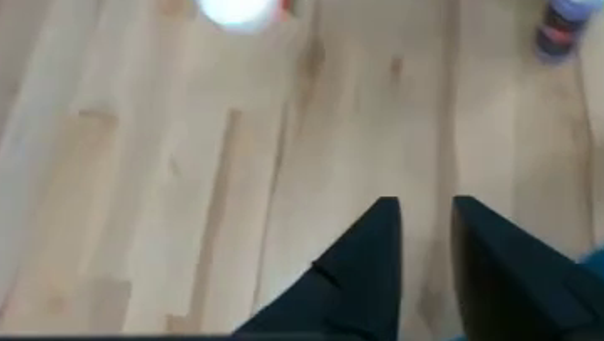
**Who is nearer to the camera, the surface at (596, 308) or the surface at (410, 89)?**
the surface at (596, 308)

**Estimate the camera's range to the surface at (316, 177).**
40.7 centimetres

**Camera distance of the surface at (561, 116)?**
38.3 centimetres

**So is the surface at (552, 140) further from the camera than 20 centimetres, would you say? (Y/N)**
Y

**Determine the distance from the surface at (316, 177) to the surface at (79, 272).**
18.1 centimetres

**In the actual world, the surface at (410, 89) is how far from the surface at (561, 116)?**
11.6 centimetres

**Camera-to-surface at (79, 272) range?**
42.1 centimetres

